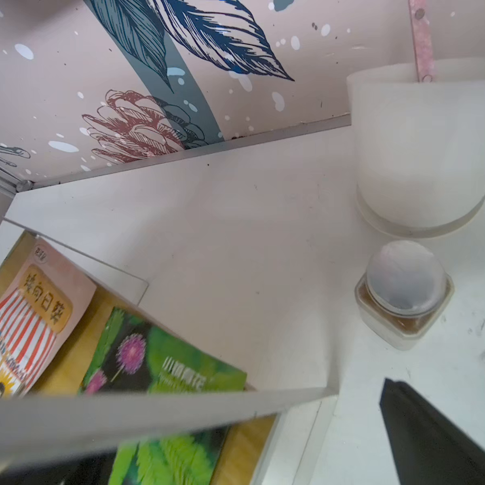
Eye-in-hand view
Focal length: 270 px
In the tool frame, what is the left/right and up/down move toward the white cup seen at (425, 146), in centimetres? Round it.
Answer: right by 10, up by 6
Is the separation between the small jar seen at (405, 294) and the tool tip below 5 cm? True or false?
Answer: false
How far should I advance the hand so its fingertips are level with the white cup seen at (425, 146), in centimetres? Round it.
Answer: 11
